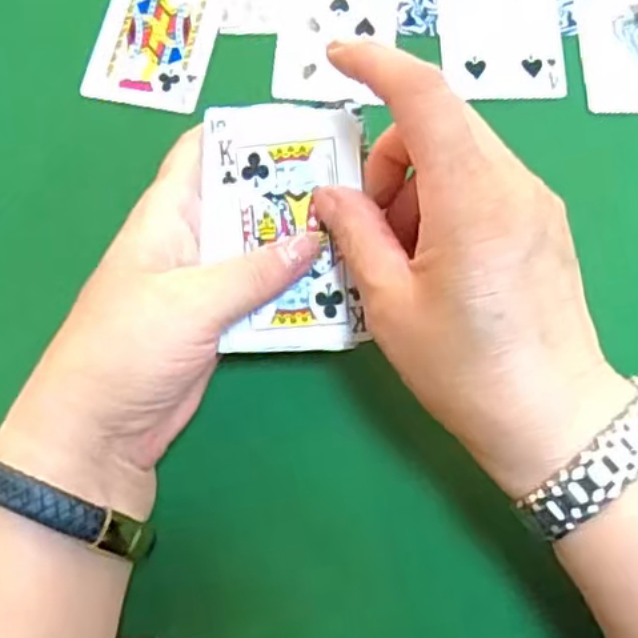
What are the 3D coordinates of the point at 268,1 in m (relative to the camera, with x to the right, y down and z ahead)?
(-0.026, -0.160, 0.412)

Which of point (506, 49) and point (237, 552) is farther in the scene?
point (506, 49)

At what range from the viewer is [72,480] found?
0.277 meters

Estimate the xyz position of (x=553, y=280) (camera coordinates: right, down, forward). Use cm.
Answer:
(7.5, -1.2, 26.8)

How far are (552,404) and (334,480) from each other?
0.343 ft

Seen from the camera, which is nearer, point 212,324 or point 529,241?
point 529,241

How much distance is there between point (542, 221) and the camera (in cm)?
26.6

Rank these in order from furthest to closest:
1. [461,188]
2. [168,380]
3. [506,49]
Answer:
[506,49]
[168,380]
[461,188]

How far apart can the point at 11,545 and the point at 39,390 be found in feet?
0.166

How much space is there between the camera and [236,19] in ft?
1.344

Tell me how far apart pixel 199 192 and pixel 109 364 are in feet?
0.273

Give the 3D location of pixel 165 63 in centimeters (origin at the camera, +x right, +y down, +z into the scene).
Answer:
(-7.5, -12.6, 40.2)

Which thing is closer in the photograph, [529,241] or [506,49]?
[529,241]

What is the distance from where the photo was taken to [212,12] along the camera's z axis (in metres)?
0.411

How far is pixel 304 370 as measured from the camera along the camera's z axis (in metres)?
0.338

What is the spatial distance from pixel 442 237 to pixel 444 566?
5.47 inches

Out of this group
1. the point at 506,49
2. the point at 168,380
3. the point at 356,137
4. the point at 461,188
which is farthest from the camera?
the point at 506,49

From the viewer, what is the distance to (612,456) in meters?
0.261

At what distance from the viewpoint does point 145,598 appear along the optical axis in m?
0.323

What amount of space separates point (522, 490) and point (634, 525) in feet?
0.111

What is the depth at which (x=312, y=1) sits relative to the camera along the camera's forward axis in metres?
0.410

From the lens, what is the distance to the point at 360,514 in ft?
1.084

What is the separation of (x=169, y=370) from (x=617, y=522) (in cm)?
15.0
